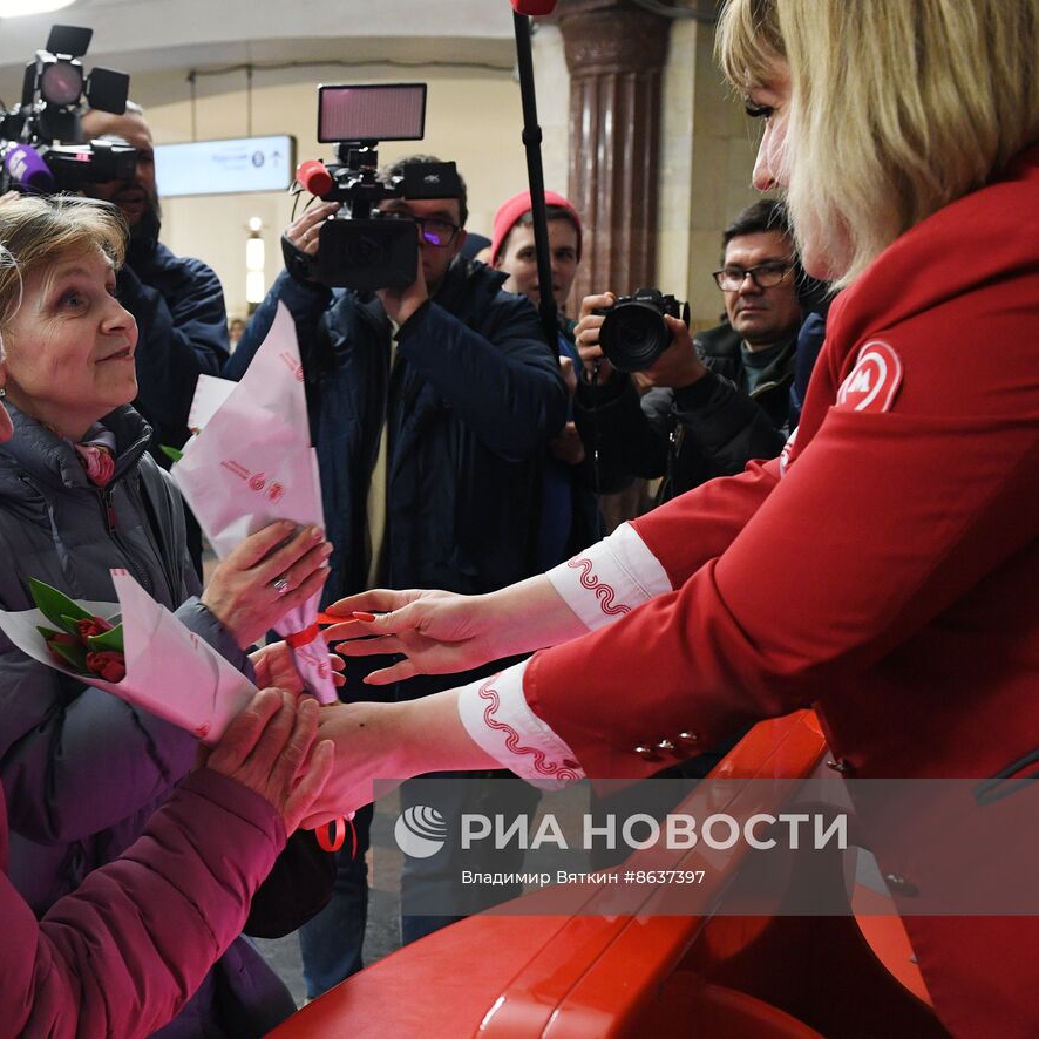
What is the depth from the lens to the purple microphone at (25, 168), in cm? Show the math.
Edge pixels: (13, 142), (42, 194)
Physical size across the line of sight: about 11.3 cm
Size in pixels = sqrt((42 - 13)^2 + (194 - 142)^2) = 60 px
Focal length: about 1300 px
Distance from the camera = focal length * physical size / size in pixels = 1300 * 11.3 / 60 = 244.8 cm
